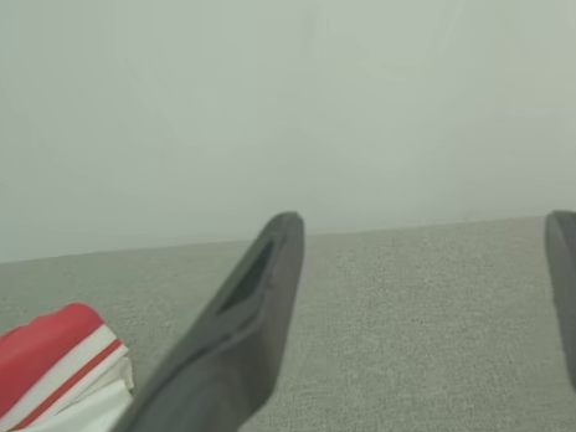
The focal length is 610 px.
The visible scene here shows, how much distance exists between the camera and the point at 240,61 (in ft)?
1.94

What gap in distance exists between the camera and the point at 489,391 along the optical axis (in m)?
0.28

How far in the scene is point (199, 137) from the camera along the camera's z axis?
2.050 feet

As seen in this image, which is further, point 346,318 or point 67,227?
point 67,227

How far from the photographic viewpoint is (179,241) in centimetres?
67.1

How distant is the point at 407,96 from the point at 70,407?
41.7cm

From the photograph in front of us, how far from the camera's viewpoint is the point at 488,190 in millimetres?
621

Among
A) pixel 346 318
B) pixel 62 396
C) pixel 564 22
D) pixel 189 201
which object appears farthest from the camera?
pixel 189 201

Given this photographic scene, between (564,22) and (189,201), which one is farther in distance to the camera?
(189,201)

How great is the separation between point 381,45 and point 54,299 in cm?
35.2

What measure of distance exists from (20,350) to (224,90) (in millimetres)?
364

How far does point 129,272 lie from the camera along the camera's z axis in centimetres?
45.9

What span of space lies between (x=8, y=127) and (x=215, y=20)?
0.746 ft

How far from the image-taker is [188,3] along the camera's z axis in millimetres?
574

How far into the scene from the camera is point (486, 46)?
1.845 feet

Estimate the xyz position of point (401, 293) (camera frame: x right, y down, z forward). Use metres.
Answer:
(0.071, 0.049, 0.372)

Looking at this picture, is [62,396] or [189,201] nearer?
[62,396]

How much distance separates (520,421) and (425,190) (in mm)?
388

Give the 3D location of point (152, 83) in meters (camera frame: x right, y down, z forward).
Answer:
(-0.125, -0.125, 0.608)

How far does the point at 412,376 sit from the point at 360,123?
351 millimetres

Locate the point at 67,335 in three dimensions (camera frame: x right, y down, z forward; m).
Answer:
(-0.098, 0.055, 0.300)

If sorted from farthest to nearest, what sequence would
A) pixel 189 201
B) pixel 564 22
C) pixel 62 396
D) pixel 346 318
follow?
pixel 189 201 → pixel 564 22 → pixel 346 318 → pixel 62 396

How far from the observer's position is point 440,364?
0.995 feet
